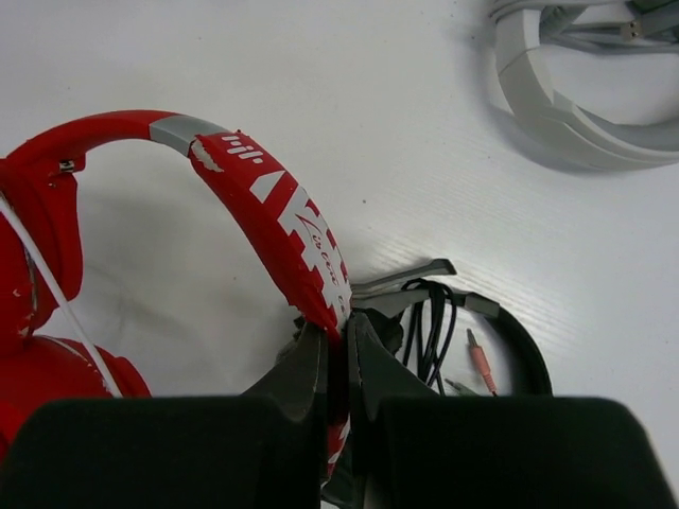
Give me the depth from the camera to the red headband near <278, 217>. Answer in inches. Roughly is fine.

4

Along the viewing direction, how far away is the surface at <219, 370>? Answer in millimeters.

319

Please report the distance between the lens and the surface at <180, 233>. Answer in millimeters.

321

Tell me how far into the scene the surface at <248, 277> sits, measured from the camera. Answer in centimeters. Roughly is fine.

32

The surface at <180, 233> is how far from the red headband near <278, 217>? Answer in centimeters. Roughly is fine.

24

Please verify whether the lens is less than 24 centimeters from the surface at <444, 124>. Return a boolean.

False

